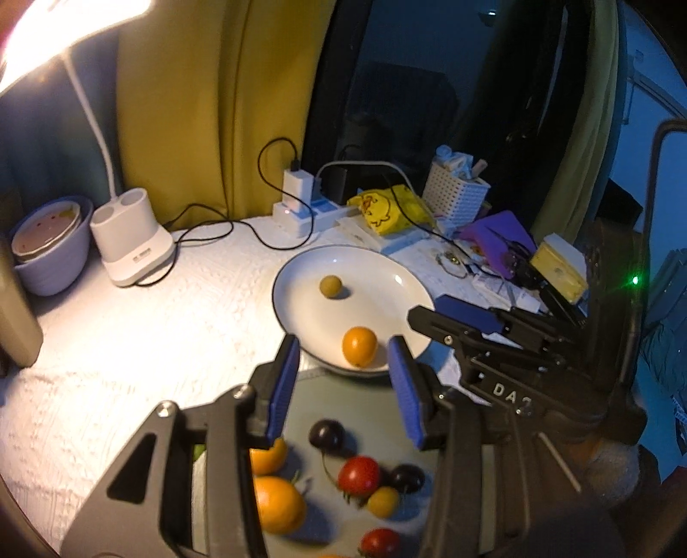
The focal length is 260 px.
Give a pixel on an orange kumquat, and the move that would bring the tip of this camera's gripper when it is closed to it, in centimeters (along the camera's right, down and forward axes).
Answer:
(359, 345), offset (1.6, 2.5, 9.5)

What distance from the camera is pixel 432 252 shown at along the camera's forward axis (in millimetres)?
426

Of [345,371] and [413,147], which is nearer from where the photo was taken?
[345,371]

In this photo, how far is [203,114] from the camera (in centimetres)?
23.5

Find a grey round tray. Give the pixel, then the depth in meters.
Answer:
(369,412), 0.208 meters

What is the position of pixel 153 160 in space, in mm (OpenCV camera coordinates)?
(-243, -151, 251)

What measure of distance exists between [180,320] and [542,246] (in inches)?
21.76

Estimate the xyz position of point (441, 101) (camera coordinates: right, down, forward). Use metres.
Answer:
(0.261, -0.460, 0.540)

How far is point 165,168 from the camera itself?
0.880 ft

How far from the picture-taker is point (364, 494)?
137 mm

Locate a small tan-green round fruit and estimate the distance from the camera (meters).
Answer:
[330, 286], 0.291 meters

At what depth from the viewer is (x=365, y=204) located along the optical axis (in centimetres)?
39.6

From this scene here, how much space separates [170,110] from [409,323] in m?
0.338

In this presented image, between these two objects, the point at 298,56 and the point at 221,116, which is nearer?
the point at 298,56

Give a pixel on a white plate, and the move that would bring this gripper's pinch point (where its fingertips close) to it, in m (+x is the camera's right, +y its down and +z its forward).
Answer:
[381, 274], offset (0.052, -0.038, 0.203)

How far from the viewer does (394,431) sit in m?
0.197

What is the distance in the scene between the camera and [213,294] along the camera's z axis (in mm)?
272

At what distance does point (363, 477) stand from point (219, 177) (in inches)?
15.06

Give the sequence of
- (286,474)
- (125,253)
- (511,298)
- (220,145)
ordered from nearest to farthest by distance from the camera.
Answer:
(286,474) → (125,253) → (220,145) → (511,298)

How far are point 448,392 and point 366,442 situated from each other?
150mm

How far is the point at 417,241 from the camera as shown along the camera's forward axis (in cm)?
43.9
